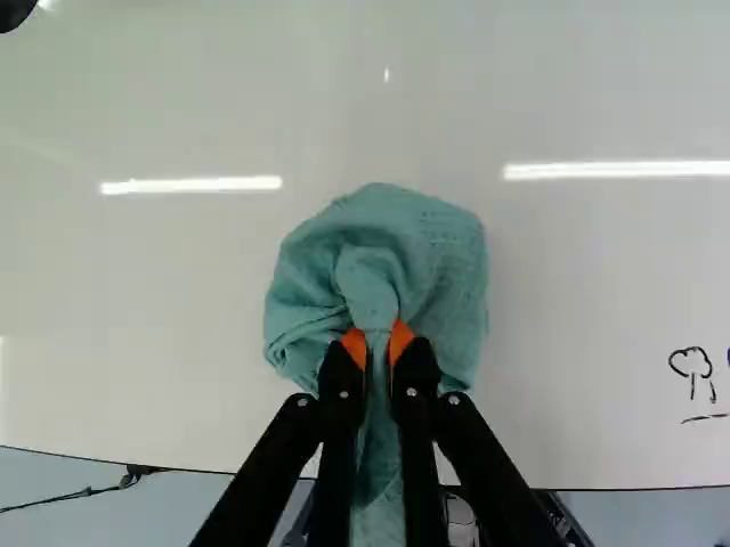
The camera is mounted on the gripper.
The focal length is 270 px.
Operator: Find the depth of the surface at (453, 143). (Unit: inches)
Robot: Approx. 8.6 inches.
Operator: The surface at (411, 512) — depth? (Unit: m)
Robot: Approx. 0.082 metres.
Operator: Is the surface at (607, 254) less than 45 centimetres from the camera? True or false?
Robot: True.
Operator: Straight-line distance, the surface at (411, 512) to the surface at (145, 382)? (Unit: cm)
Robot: Approx. 26.6 centimetres.
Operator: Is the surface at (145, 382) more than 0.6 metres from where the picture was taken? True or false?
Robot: False.
